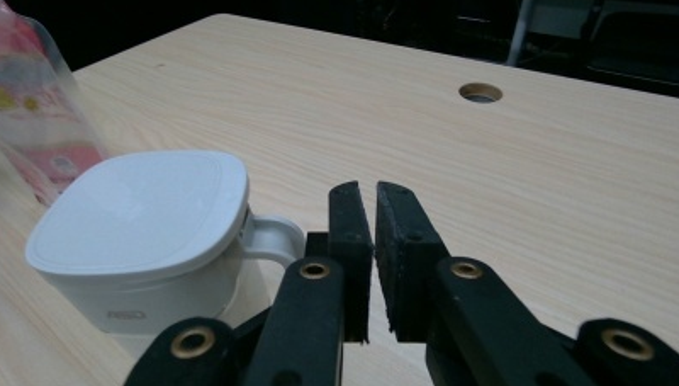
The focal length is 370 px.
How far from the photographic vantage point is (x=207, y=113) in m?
0.44

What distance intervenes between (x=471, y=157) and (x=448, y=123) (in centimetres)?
6.0

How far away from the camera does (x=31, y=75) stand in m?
0.21

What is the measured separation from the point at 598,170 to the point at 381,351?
0.26 m

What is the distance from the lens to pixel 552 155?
34.5 cm

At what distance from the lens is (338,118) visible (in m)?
0.41

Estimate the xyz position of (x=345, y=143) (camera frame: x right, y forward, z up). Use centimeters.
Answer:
(0.6, 37.7, 5.0)

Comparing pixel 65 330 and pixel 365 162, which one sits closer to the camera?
pixel 65 330

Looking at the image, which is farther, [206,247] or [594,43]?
[594,43]

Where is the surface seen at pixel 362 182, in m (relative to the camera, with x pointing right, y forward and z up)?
(0.020, 0.333, 0.009)

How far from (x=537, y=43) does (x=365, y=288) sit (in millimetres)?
2009

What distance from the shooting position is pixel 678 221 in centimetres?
28.0

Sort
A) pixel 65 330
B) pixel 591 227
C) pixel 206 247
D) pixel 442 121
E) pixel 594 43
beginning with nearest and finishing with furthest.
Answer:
1. pixel 206 247
2. pixel 65 330
3. pixel 591 227
4. pixel 442 121
5. pixel 594 43

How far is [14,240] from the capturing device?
305 millimetres

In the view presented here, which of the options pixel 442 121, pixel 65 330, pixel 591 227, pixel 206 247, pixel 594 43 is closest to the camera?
pixel 206 247

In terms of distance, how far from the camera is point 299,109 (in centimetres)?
43.1

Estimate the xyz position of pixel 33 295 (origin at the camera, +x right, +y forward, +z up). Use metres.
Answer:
(-0.222, 0.264, -0.074)

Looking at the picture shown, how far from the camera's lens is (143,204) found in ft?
0.52

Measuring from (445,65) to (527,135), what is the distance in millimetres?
173

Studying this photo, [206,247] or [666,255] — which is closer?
[206,247]

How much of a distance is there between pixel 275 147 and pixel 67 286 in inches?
10.11

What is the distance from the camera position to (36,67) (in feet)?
0.69

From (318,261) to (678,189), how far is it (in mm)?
365
